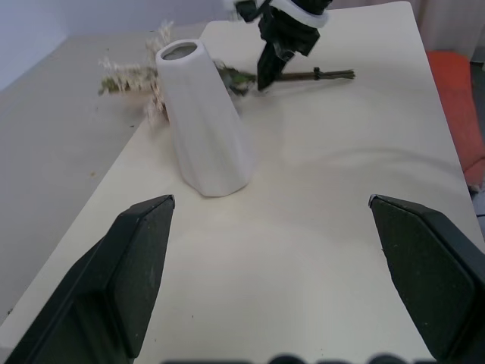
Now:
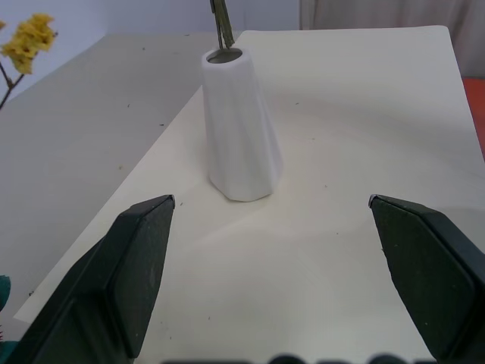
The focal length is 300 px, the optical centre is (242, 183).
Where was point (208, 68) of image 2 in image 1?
[163, 65]
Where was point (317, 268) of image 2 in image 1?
[294, 257]
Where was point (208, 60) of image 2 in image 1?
[163, 57]
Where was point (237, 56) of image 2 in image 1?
[192, 50]
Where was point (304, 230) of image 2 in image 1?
[280, 219]
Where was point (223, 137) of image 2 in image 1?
[188, 134]
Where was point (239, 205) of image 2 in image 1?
[215, 201]
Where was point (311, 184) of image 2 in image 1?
[285, 173]
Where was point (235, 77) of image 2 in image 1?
[192, 72]
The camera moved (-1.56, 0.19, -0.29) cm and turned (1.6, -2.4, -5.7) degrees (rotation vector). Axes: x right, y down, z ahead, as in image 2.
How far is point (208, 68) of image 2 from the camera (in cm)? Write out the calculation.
In image 1: (163, 65)
Lens distortion: small
Without the rotation = (163, 65) rotated by (-1.6, 2.4, 5.7) degrees = (188, 69)
Shift in x = 188 - 208 = -20 px
Pixels from centre = 188 - 242 = -54 px
Depth = (focal length · move right - pixels from centre · move ahead) / shift = (300 · (-1.56) - (-54) · (-0.29)) / (-20) = (-468 - 15.66) / (-20) = -483.66 / (-20) = 24.2 cm
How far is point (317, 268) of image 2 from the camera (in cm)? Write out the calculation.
In image 1: (294, 257)
Lens distortion: small
Without the rotation = (294, 257) rotated by (-1.6, 2.4, 5.7) degrees = (299, 272)
Shift in x = 299 - 317 = -18 px
Pixels from centre = 299 - 242 = 57 px
Depth = (focal length · move right - pixels from centre · move ahead) / shift = (300 · (-1.56) - 57 · (-0.29)) / (-18) = (-468 - (-16.53)) / (-18) = -451.47 / (-18) = 25.1 cm
